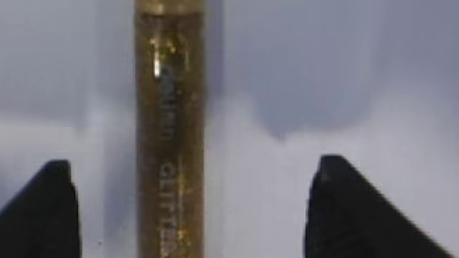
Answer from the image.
1. Which way and how far, on each of its three axes, should the hand travel to reach the glue stick?
4 millimeters left, 2 millimeters up and 17 millimeters forward, gripper frame.
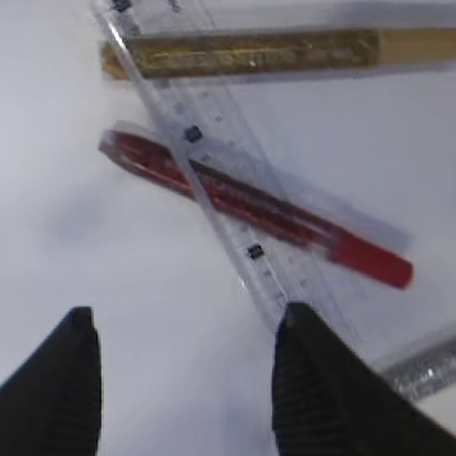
2. Which way and how far, on each of its three axes, should the hand travel to reach the gold glue pen @ (279, 50)?
36 millimeters right, 25 millimeters up and 126 millimeters forward, gripper frame.
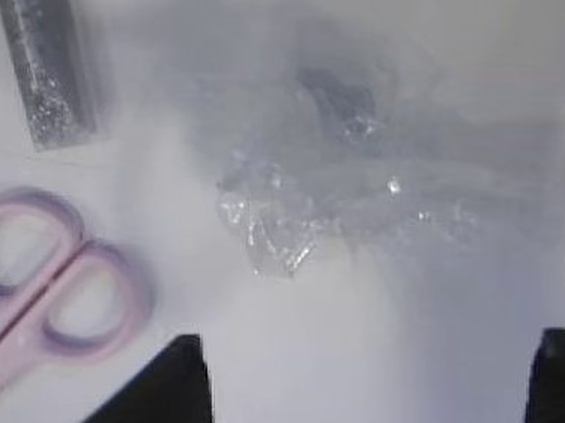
3. Which way and how far, on each of its three axes, should the hand travel to reach the silver glue pen?
85 millimeters left, 38 millimeters up and 97 millimeters forward, gripper frame.
